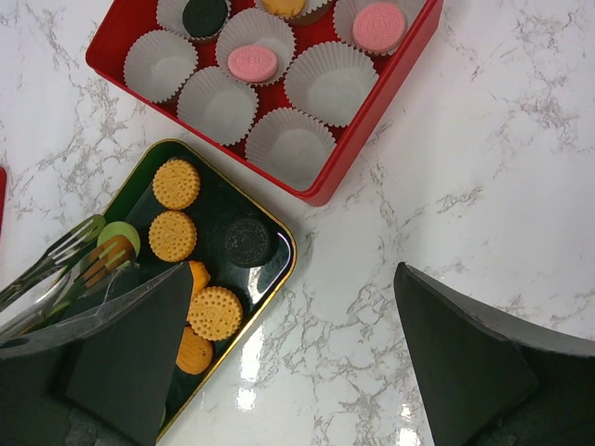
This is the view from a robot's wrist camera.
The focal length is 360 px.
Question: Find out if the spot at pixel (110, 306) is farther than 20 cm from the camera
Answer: No.

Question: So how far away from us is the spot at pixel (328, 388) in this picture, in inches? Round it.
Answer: Around 12 in.

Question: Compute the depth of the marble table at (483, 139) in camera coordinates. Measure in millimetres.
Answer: It's 295 mm away.

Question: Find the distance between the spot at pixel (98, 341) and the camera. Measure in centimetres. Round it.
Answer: 8 cm, roughly.

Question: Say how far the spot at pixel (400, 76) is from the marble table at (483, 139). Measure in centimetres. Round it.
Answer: Just about 9 cm.

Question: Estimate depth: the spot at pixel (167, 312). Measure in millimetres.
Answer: Depth: 122 mm.

